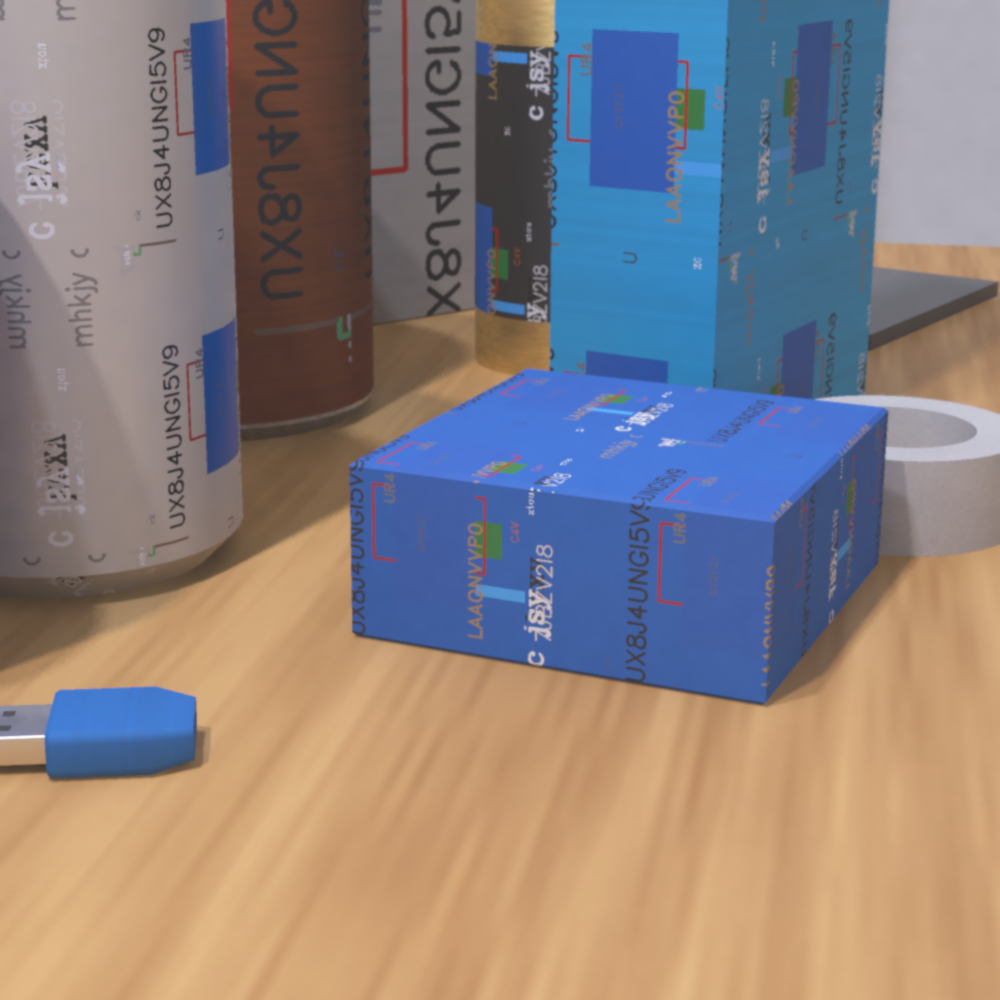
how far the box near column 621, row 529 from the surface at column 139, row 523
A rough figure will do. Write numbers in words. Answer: nine centimetres
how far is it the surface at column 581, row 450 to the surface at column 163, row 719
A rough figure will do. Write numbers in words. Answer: nine centimetres
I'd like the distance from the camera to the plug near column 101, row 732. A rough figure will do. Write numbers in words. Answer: twenty-eight centimetres
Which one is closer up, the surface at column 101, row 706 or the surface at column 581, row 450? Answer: the surface at column 101, row 706
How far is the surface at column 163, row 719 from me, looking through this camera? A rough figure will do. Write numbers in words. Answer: twenty-nine centimetres
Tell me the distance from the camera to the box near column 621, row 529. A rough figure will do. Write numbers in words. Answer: thirty-one centimetres
